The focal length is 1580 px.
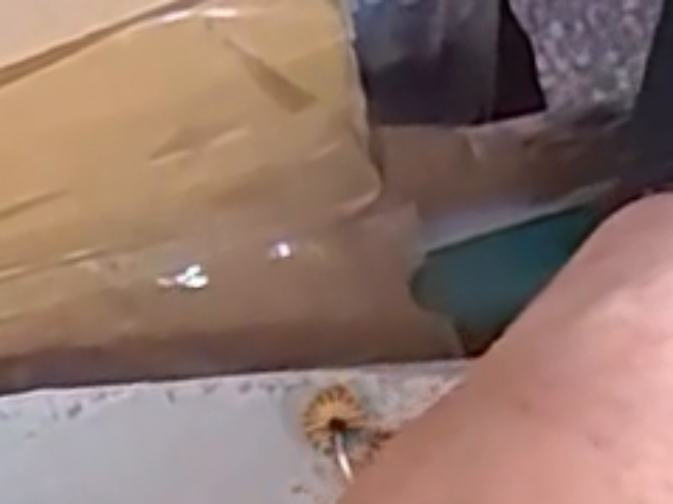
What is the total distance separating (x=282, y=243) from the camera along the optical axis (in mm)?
344

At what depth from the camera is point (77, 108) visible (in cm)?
29.9

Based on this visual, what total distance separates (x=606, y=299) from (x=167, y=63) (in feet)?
0.38

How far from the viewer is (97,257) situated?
340 millimetres

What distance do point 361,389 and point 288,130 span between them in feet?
0.19

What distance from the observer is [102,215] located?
32.6cm

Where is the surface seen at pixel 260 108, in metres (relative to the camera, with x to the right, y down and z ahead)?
(-0.015, -0.028, 0.312)

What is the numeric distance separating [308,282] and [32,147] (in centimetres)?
7.0

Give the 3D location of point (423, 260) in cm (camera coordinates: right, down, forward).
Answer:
(1.9, 0.2, 34.1)

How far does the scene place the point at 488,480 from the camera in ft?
0.61

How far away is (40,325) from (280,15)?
91mm

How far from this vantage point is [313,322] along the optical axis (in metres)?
0.34

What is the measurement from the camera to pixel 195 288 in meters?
0.34

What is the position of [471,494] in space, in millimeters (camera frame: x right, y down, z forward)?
(16, 29, 185)

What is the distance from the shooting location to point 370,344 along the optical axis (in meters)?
0.34

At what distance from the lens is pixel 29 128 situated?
0.982 feet
